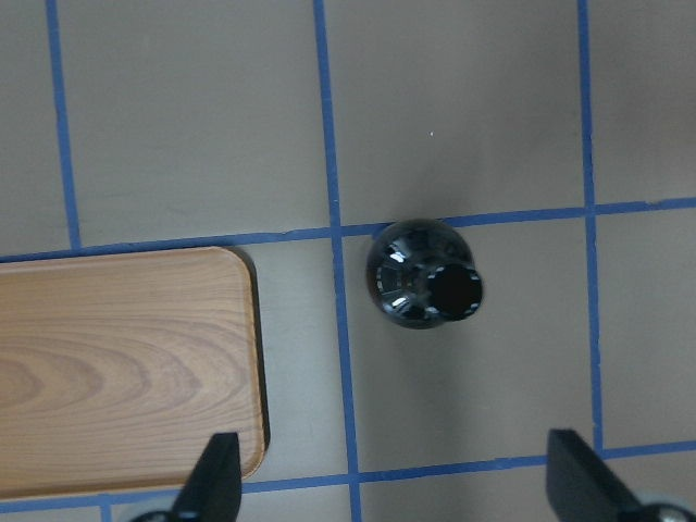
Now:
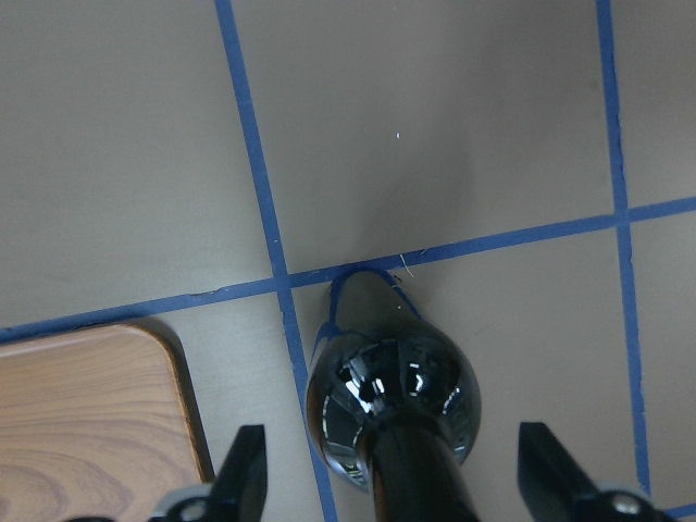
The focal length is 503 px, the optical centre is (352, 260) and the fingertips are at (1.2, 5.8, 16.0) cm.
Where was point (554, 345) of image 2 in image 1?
[533, 302]
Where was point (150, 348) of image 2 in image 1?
[234, 269]
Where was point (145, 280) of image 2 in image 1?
[236, 218]
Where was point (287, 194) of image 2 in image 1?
[347, 167]
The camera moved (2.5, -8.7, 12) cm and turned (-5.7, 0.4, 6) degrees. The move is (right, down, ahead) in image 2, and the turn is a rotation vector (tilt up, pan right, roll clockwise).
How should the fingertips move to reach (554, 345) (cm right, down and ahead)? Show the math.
In image 1: (533, 302)
Lens distortion: small
Without the rotation = (533, 302) rotated by (5.7, -0.4, -6) degrees = (530, 233)
Disparity in y = 233 - 345 = -112 px
Pixels from centre = 233 - 260 = -27 px
Depth = (focal length * move down - pixels from centre * move ahead) / disparity = (503 * (-8.7) - (-27) * 12) / (-112) = (-4376.1 - (-324)) / (-112) = -4052.1 / (-112) = 36.2 cm
Right of the camera = (x - centre x) * depth / focal length = (554 - 352) * 36.2 / 503 = 14.5 cm
Down from the camera = (y - centre y) * depth / focal length = (345 - 260) * 36.2 / 503 = 6.1 cm
Offset = (right, down, depth) - fingertips = (14.5, 6.1, 36.2) - (1.2, 5.8, 16.0) = (13.3, 0.3, 20.2) cm
Would the fingertips close on that exact spot? no
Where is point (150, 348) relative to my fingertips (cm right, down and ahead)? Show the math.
In image 1: (234, 269)
Lens distortion: small
Without the rotation = (234, 269) rotated by (5.7, -0.4, -6) degrees = (229, 231)
Disparity in y = 231 - 348 = -117 px
Pixels from centre = 231 - 260 = -29 px
Depth = (focal length * move down - pixels from centre * move ahead) / disparity = (503 * (-8.7) - (-29) * 12) / (-117) = (-4376.1 - (-348)) / (-117) = -4028.1 / (-117) = 34.4 cm
Right of the camera = (x - centre x) * depth / focal length = (150 - 352) * 34.4 / 503 = -13.8 cm
Down from the camera = (y - centre y) * depth / focal length = (348 - 260) * 34.4 / 503 = 6.0 cm
Offset = (right, down, depth) - fingertips = (-13.8, 6.0, 34.4) - (1.2, 5.8, 16.0) = (-15.0, 0.2, 18.4) cm
Would the fingertips close on that exact spot? no
